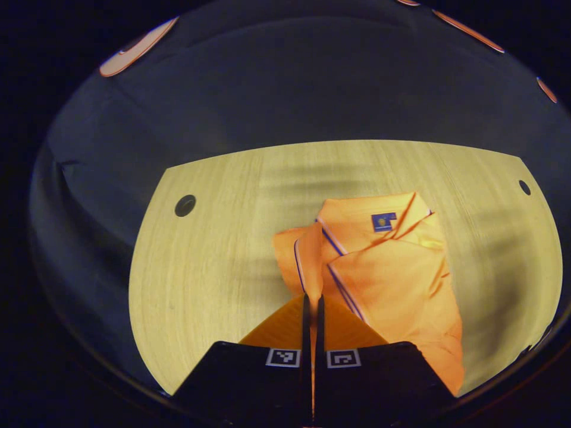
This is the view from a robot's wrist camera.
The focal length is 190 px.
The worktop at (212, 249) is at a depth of 28.5cm.
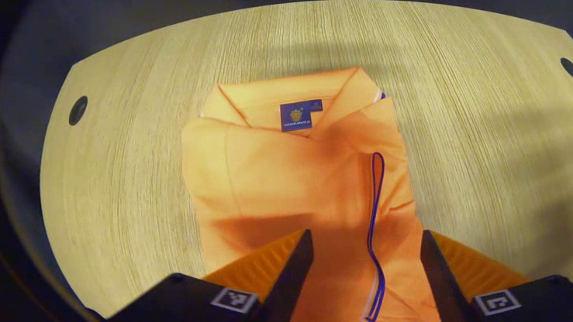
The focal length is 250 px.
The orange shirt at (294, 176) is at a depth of 19.7cm.
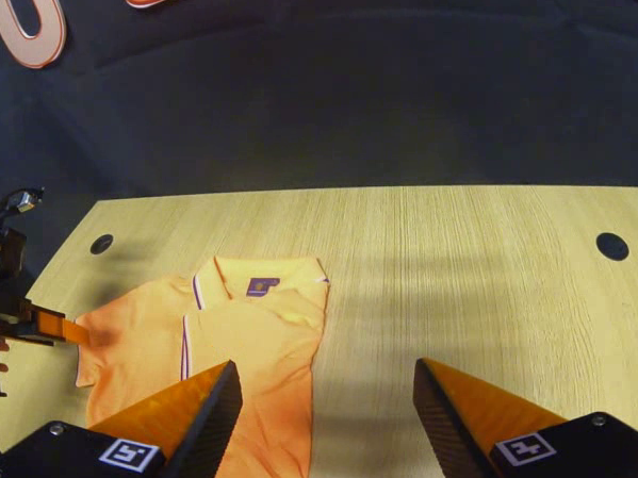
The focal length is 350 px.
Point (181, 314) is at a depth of 41.5cm.
